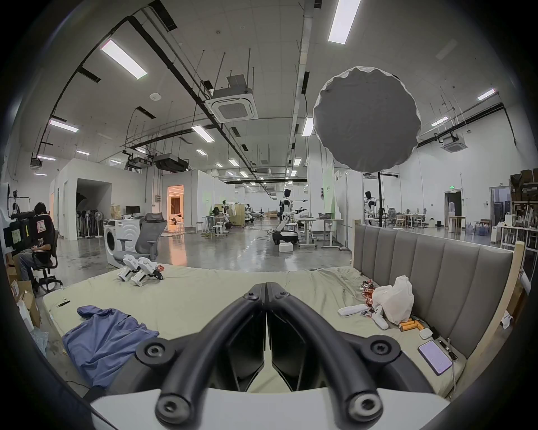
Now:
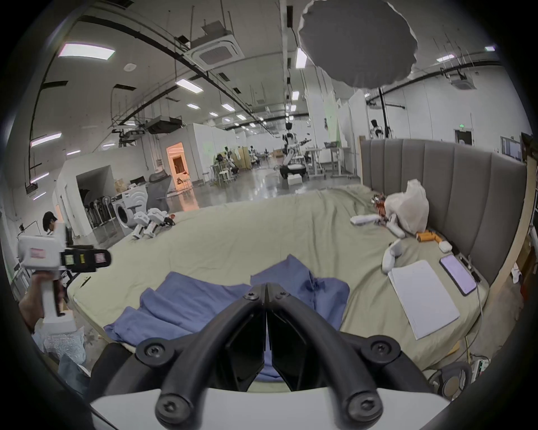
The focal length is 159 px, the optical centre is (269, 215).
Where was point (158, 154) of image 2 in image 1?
[158, 190]
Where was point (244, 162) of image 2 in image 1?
[239, 219]
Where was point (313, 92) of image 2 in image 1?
[314, 160]
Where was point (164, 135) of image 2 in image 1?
[169, 173]
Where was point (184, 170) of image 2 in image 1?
[179, 213]
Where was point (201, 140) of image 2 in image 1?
[201, 188]
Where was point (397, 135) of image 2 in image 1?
[388, 203]
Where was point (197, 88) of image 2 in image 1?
[209, 137]
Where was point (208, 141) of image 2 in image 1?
[208, 191]
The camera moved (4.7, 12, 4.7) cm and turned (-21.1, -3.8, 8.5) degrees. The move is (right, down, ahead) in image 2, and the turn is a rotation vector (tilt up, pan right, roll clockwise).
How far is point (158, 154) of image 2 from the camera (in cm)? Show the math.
Same point in image 1: (158, 190)
Lens distortion: too large to triangulate
Depth by eye ≈ 629.3 cm
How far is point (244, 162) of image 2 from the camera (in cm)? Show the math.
Same point in image 1: (239, 219)
Lens distortion: small
Without the rotation = (239, 219) rotated by (21.1, 3.8, -8.5) degrees = (245, 163)
Shift in x = 245 − 244 = 1 px, too small to triangulate
Depth by eye ≈ 729.2 cm
